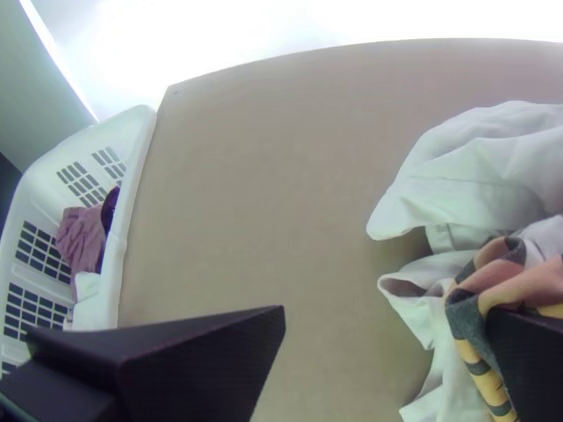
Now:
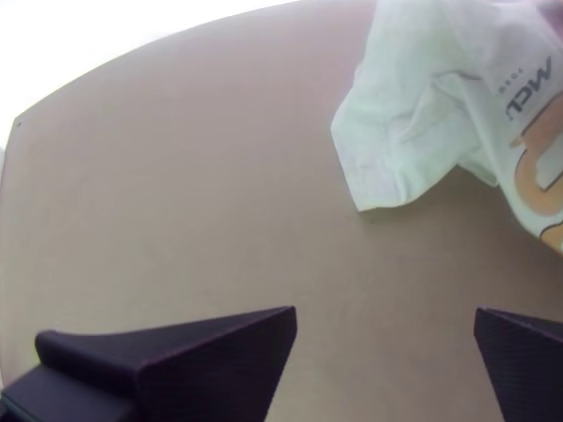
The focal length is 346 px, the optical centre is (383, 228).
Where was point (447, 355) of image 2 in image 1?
out of view
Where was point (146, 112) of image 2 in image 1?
[330, 112]
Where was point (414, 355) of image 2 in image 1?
hidden
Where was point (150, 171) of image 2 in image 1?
[337, 166]
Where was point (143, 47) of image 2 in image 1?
[319, 50]
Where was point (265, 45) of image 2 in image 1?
[443, 74]
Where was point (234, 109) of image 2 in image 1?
[420, 127]
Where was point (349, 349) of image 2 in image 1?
hidden
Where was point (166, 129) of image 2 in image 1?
[353, 131]
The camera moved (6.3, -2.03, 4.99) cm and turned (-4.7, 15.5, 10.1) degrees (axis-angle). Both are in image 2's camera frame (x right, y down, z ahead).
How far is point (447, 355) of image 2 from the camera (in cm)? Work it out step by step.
In image 1: out of view, so can't triangulate
Depth by eye ~ 23.2 cm
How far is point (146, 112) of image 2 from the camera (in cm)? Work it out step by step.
In image 1: (330, 112)
Lens distortion: too large to triangulate
Depth by eye ~ 27.6 cm
